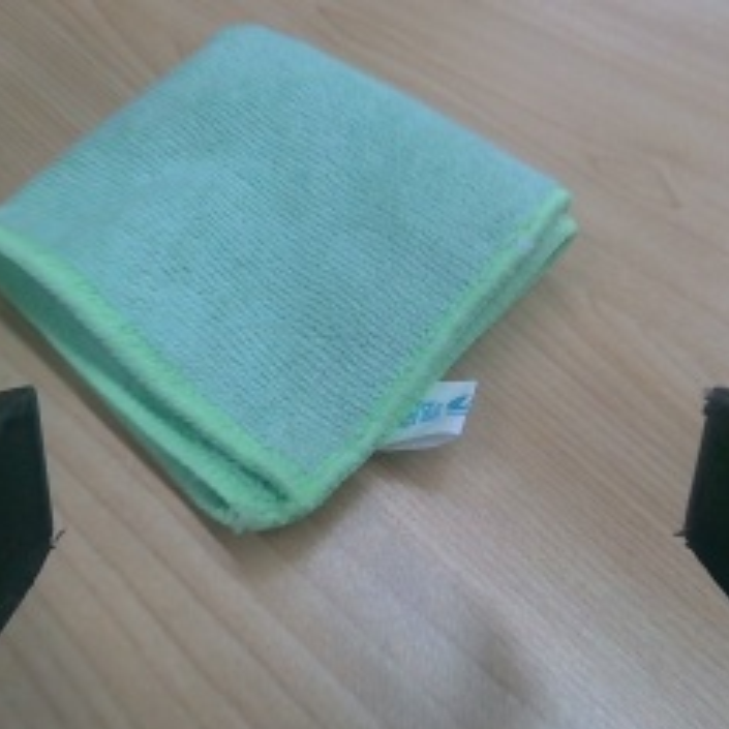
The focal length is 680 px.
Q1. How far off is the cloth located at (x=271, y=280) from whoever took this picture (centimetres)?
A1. 16.9 cm

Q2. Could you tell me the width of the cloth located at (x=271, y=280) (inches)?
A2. 4.5 in

